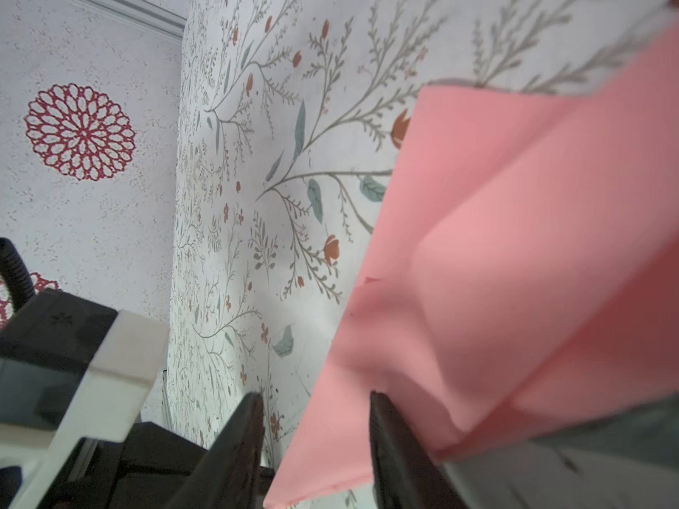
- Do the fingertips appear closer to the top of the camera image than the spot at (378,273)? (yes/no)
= No.
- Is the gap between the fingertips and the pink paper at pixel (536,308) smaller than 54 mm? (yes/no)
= No.
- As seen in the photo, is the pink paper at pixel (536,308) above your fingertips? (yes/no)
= Yes.
